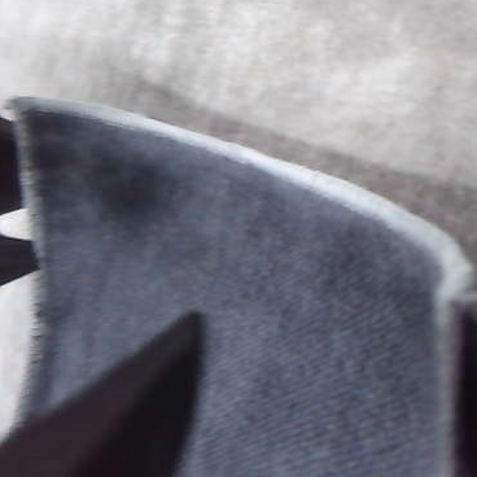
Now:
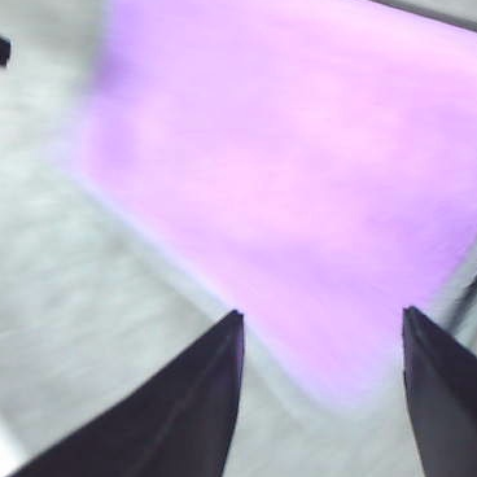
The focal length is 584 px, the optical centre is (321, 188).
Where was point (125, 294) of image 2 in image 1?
out of view
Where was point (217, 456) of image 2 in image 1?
on the gripper
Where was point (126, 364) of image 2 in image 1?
out of view
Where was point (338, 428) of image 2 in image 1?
out of view
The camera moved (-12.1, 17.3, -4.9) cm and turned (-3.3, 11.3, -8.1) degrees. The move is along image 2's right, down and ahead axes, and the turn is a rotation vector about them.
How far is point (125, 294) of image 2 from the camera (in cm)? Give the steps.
Same point in image 1: out of view, so can't triangulate
Depth ≈ 28.6 cm
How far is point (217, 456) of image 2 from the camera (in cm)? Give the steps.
Same point in image 1: it moves with the camera, so can't triangulate
Depth ≈ 10.1 cm
